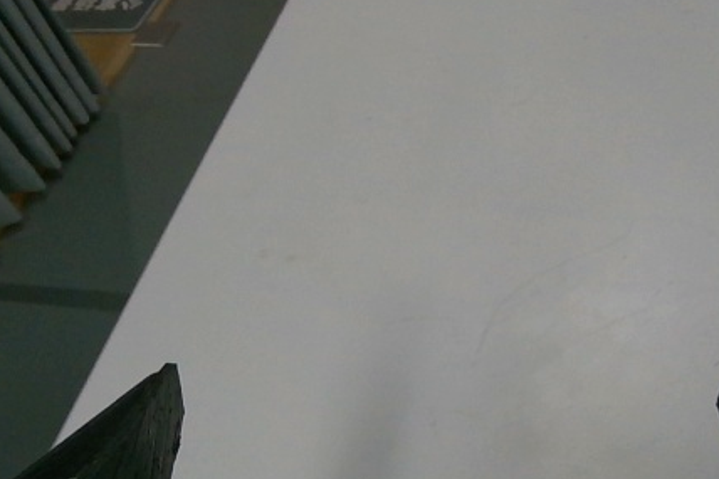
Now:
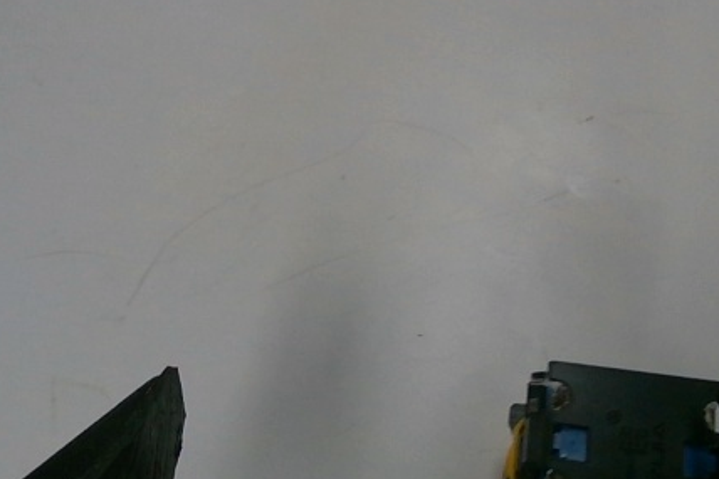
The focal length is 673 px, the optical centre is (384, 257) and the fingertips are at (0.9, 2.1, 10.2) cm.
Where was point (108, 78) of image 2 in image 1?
[418, 196]
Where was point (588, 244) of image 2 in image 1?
out of view
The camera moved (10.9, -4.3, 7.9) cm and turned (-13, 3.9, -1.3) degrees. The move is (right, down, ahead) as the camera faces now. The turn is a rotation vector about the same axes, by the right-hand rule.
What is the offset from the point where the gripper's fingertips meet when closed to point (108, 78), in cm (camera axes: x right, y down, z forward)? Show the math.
In image 1: (418, 196)
Lens distortion: small
Corrected for the turn = (418, 196) rotated by (13, -3.9, 1.3) degrees = (376, 36)
Parallax in x = 376 - 108 = 268 px
Pixels from centre = 376 - 384 = -8 px
Depth = (focal length * move right - pixels from centre * move ahead) / parallax = (673 * 10.9 - (-8) * 7.9) / 268 = (7335.7 - (-63.2)) / 268 = 7398.9 / 268 = 27.6 cm
Right of the camera = (x - centre x) * depth / focal length = (108 - 384) * 27.6 / 673 = -11.3 cm
Down from the camera = (y - centre y) * depth / focal length = (78 - 257) * 27.6 / 673 = -7.3 cm
From the fingertips = (right, down, depth) - fingertips = (-11.3, -7.3, 27.6) - (0.9, 2.1, 10.2) = (-12.2, -9.4, 17.4) cm
Would the fingertips close on that exact spot? no
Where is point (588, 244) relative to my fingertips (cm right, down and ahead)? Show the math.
In image 1: out of view, so can't triangulate
Estimated depth: about 22.3 cm
Right of the camera = (x - centre x) * depth / focal length = (588 - 384) * 22.3 / 673 = 6.8 cm
Down from the camera = (y - centre y) * depth / focal length = (244 - 257) * 22.3 / 673 = -0.4 cm
From the fingertips = (right, down, depth) - fingertips = (6.8, -0.4, 22.3) - (0.9, 2.1, 10.2) = (5.9, -2.5, 12.1) cm
Would the fingertips close on that exact spot? no
